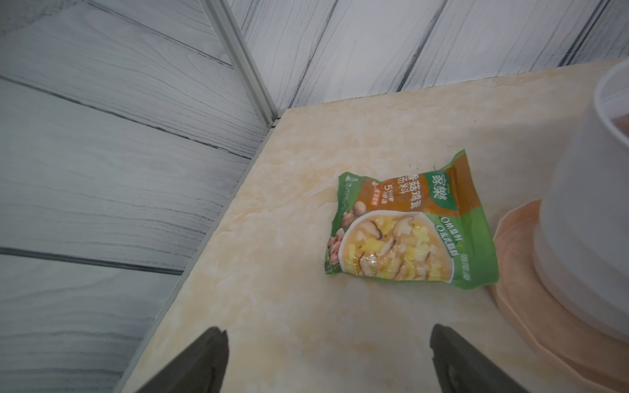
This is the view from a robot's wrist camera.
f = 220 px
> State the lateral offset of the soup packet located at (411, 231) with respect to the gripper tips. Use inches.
For the soup packet located at (411, 231): 3.2in right.
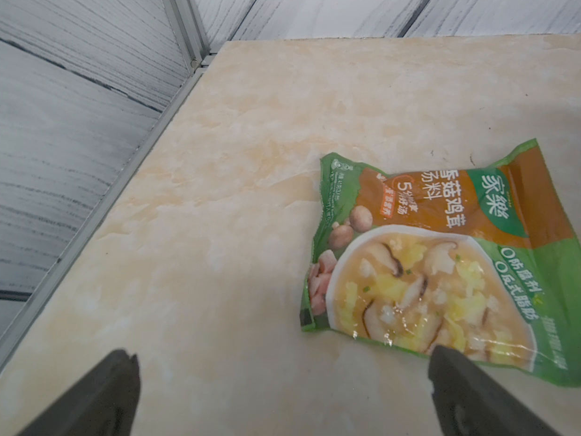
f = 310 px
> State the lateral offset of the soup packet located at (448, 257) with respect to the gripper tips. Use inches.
For the soup packet located at (448, 257): 3.8in right.
